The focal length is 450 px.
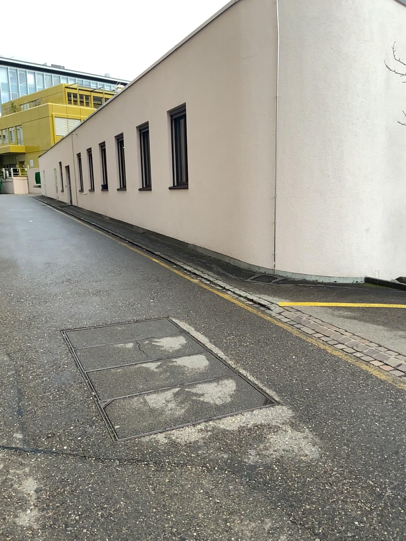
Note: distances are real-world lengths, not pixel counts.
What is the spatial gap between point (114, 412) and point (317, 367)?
175 centimetres

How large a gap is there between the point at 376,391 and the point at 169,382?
1.57 meters

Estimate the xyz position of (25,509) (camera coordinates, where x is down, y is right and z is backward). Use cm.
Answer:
(116, -84, -214)

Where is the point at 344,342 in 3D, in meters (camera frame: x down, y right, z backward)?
(0.76, 1.40, -4.43)

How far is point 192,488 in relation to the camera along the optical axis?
7.55 feet

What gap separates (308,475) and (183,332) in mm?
2467

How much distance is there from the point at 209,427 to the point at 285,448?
19.9 inches

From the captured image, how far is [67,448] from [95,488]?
422 mm

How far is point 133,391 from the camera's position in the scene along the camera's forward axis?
3.38 metres

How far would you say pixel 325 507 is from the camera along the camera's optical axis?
2188 millimetres

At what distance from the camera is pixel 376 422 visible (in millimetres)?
2936

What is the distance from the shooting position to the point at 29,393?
10.8 ft

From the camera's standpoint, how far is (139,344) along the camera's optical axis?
14.2 ft

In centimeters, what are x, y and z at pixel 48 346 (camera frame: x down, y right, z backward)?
(77, -144, -422)

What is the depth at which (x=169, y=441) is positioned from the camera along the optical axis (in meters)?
2.72

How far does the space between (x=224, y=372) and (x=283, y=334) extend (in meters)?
1.18

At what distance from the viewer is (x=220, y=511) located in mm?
2152

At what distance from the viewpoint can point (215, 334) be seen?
4680mm
